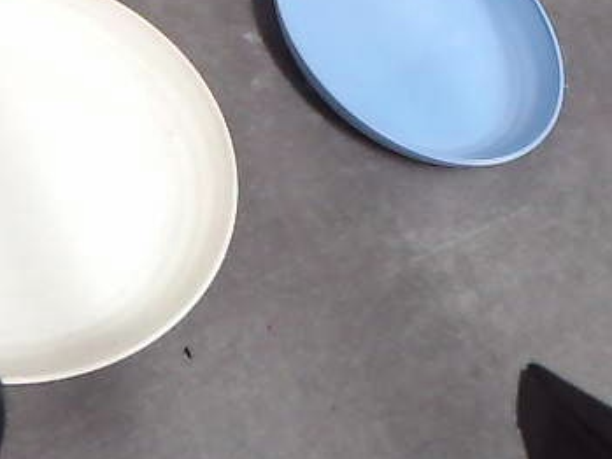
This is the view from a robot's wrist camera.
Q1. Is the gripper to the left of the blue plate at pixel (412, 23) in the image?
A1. yes

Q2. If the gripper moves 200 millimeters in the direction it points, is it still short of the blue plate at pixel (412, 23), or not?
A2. yes

